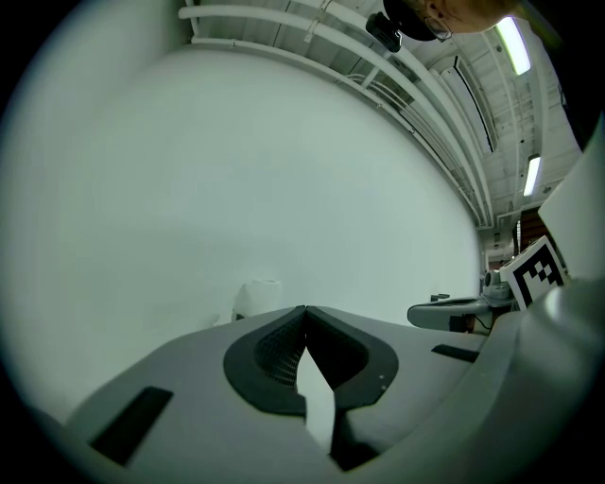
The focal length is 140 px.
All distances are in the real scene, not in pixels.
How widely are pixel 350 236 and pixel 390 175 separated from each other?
547 millimetres

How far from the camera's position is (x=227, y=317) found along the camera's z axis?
320mm

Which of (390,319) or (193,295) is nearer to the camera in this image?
(193,295)

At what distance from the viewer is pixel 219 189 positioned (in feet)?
1.189

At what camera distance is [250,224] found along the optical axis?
1.261ft

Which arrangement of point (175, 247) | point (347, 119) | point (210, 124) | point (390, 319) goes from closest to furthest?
point (175, 247)
point (210, 124)
point (390, 319)
point (347, 119)

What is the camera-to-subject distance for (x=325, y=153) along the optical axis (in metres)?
0.543

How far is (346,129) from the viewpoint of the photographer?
642 mm

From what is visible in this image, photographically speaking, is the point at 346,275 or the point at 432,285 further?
the point at 432,285

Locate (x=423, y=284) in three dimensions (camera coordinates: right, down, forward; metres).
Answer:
(0.746, 0.274, 0.716)

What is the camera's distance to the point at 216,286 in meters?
0.324

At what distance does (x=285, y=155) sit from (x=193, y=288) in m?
0.505

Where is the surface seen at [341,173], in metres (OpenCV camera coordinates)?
(0.161, -0.282, 0.558)

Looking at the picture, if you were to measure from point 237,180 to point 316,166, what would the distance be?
293mm

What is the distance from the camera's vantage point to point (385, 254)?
588mm

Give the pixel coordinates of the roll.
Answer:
(259, 295)

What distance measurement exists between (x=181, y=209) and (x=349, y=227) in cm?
54.9

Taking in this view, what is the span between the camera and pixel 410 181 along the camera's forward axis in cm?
83.6
